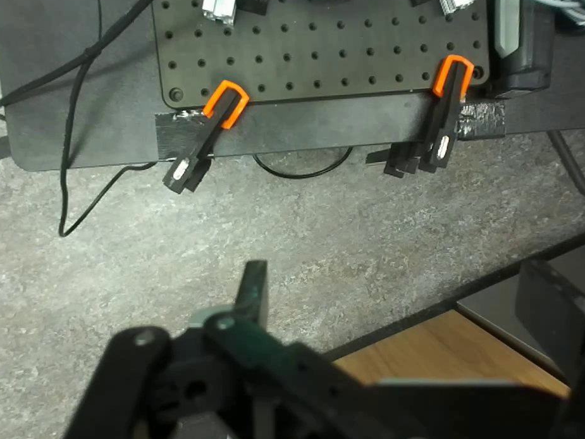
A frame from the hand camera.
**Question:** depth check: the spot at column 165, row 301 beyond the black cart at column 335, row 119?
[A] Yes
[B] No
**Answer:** A

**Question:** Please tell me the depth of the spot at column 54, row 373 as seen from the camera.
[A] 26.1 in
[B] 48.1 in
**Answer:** B

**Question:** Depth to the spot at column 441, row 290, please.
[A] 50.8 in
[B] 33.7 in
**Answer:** A

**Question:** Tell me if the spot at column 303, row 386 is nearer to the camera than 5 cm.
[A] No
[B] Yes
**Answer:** A

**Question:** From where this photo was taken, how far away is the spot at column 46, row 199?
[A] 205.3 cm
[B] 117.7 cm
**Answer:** B

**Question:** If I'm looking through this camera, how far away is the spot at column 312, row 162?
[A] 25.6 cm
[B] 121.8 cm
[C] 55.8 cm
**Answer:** B

